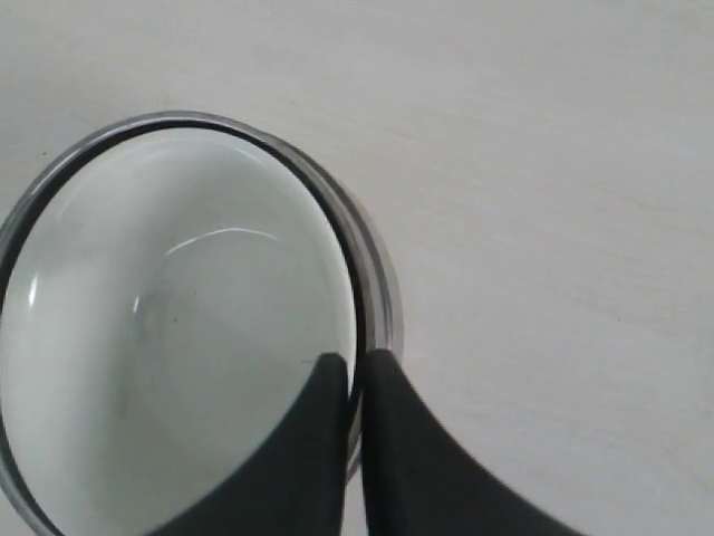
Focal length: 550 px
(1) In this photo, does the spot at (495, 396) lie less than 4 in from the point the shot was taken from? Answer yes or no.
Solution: no
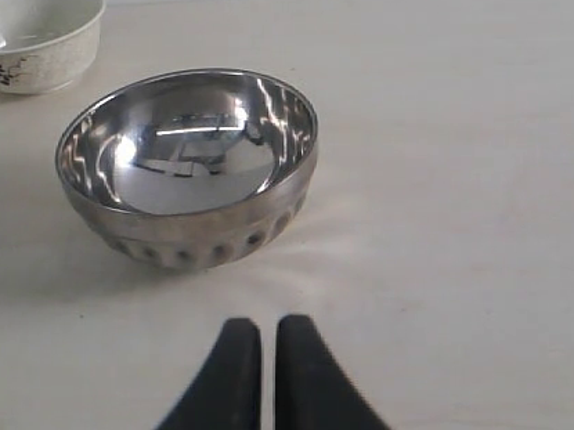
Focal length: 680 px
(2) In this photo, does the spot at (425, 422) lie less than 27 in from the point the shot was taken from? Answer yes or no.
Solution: yes
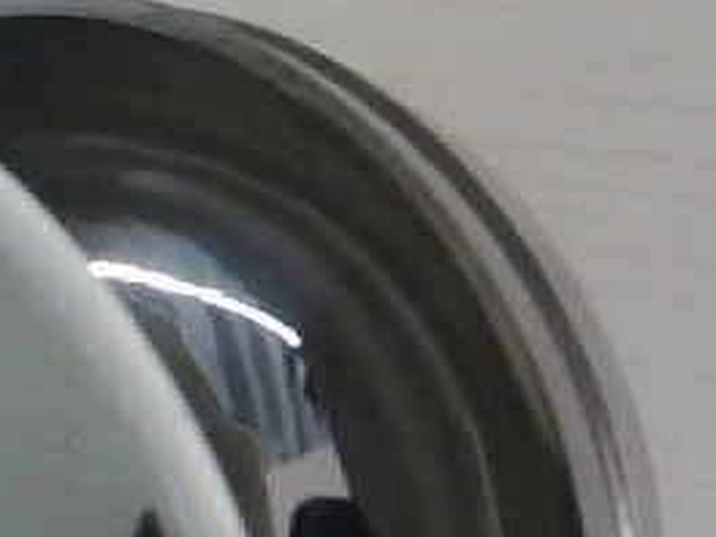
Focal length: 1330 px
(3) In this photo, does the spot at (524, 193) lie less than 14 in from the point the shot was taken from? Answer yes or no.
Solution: yes
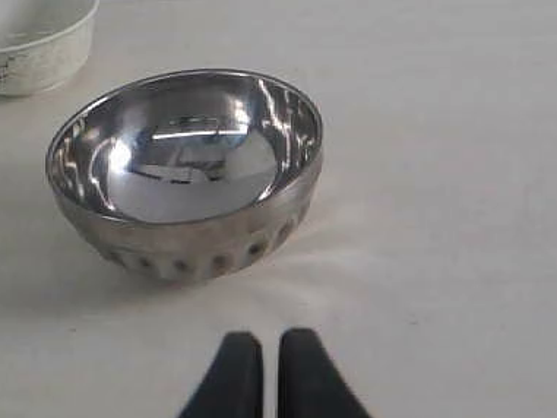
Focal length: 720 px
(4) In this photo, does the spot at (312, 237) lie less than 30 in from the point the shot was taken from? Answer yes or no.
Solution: yes
